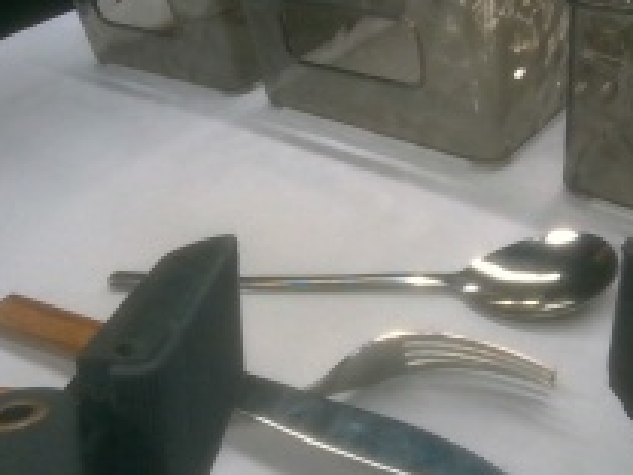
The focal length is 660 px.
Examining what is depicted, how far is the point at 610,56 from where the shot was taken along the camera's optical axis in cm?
21.0

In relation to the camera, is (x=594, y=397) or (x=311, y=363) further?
(x=311, y=363)

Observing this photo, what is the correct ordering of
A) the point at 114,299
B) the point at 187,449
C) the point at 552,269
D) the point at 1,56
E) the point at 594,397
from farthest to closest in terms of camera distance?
the point at 1,56
the point at 114,299
the point at 552,269
the point at 594,397
the point at 187,449

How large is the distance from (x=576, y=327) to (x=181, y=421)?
0.529 feet

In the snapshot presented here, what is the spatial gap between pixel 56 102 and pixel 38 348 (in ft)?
0.762

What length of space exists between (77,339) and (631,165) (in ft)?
0.651

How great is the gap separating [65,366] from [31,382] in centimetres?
1.1

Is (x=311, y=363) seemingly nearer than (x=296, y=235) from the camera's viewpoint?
Yes

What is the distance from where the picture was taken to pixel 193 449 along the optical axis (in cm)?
7.9

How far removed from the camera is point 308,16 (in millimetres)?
306

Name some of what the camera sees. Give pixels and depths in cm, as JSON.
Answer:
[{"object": "knife", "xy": [378, 433], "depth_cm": 16.9}]

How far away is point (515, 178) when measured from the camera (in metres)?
0.272

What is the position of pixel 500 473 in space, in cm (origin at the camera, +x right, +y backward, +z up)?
(4.3, -15.2, -5.5)

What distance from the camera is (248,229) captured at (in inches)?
10.99

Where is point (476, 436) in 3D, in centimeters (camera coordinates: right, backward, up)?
(4.4, -17.9, -5.5)

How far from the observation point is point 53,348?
0.753ft

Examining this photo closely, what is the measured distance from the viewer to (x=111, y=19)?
425mm

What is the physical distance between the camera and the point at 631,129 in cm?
21.9
